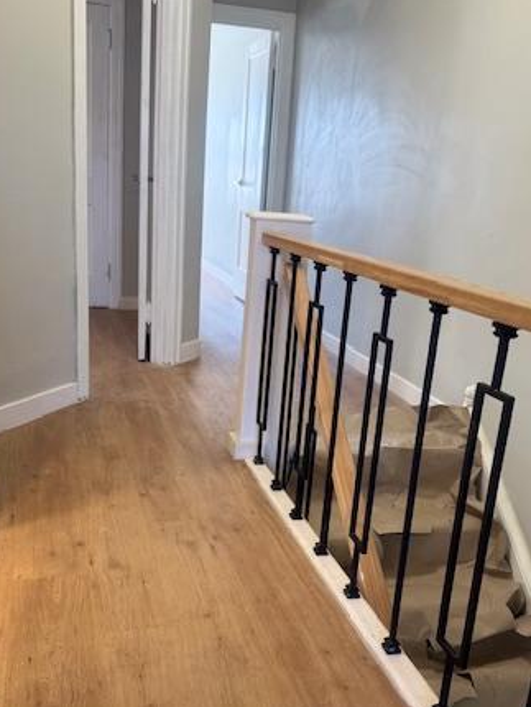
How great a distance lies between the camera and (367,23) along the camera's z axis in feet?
13.7

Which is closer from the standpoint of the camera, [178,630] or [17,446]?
[178,630]

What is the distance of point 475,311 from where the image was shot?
1.30m

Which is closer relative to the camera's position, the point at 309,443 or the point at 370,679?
the point at 370,679

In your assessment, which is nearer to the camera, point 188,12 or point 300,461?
point 300,461

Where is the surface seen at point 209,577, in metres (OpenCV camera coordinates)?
(-0.15, 0.60, 1.93)

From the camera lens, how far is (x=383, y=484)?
2620 millimetres

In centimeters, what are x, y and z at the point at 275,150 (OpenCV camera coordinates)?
(7, -145, 544)

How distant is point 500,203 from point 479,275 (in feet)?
0.98

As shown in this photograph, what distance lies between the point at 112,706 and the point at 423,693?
65 centimetres

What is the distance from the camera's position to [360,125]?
13.9 ft

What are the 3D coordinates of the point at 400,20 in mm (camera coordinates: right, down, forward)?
(670, -1643, 3797)

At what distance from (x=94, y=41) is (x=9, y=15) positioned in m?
2.44

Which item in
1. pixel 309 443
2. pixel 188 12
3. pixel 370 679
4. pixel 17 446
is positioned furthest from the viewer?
pixel 188 12

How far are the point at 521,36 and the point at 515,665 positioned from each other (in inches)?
88.6

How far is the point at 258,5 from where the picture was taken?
5.18 metres

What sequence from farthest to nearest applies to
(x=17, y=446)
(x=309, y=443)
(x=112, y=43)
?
(x=112, y=43) → (x=17, y=446) → (x=309, y=443)

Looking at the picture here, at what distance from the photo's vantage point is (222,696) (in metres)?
1.48

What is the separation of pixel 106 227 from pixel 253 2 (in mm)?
1811

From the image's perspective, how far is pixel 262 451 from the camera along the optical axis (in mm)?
2760

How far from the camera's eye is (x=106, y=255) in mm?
5329

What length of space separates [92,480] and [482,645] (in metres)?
1.42

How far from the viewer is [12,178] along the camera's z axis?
2.81 meters
